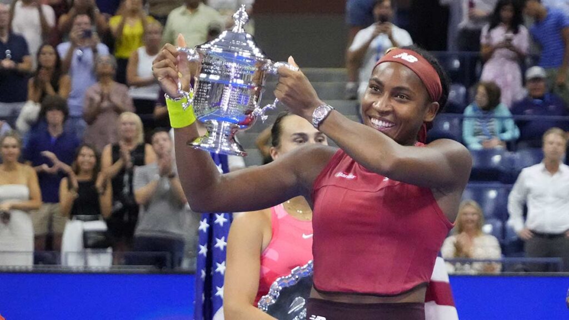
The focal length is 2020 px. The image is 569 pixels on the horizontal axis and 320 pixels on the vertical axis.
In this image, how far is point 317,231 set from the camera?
4738mm

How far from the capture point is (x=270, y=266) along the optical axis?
605 centimetres

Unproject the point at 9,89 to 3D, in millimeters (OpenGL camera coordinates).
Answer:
(-2195, 566, -16109)

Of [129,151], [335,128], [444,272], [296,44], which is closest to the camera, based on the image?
[335,128]

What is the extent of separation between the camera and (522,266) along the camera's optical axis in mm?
11219

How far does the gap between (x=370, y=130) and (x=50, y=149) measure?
383 inches

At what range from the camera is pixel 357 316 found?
4.55 m

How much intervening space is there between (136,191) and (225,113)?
810 cm

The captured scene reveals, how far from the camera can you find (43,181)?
13.5 metres

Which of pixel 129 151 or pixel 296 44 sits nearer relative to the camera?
pixel 129 151

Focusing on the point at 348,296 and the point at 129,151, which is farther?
the point at 129,151

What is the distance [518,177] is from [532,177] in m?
0.32

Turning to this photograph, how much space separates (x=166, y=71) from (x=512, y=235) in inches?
353

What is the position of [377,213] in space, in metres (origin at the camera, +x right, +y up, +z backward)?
(0.21, -0.12, -4.59)

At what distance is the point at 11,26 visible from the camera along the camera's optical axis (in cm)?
1672

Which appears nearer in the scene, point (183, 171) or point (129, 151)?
point (183, 171)

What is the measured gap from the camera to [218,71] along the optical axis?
455 centimetres

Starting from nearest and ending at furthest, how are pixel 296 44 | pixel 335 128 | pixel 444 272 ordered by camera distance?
1. pixel 335 128
2. pixel 444 272
3. pixel 296 44

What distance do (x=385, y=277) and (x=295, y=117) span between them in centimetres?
233

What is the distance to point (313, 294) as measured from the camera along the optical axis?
480cm

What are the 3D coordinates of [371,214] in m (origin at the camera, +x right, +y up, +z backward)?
(0.20, -0.12, -4.59)

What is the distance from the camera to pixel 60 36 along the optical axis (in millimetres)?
17141

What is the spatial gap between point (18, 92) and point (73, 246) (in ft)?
12.8
